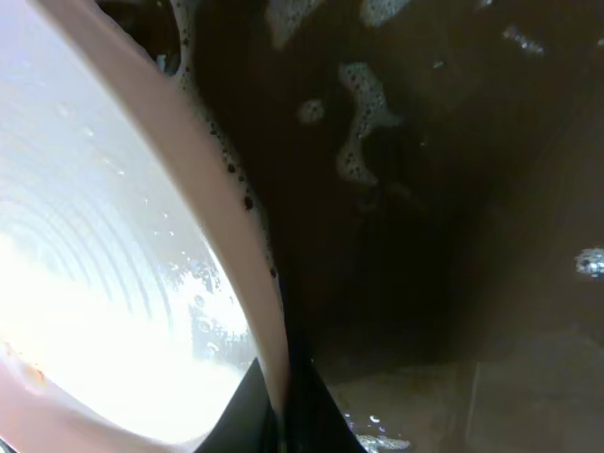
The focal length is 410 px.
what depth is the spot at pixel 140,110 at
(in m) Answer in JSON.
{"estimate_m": 0.081}
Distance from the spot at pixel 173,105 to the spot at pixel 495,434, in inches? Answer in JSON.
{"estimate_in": 3.5}
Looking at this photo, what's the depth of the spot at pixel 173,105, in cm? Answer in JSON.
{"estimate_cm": 8.2}
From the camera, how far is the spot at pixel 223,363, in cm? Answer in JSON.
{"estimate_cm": 10.9}
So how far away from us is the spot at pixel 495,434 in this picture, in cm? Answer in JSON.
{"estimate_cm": 7.7}
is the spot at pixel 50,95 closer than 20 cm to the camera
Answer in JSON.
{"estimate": true}
